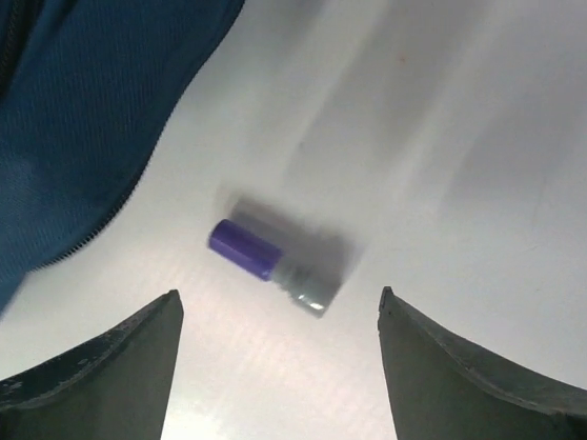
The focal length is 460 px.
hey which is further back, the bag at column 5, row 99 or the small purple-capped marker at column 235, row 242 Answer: the small purple-capped marker
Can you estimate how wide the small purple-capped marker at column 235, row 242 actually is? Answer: 1.5 cm
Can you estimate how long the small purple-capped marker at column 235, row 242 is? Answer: 5.8 cm
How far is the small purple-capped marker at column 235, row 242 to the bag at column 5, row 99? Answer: 10.0 cm
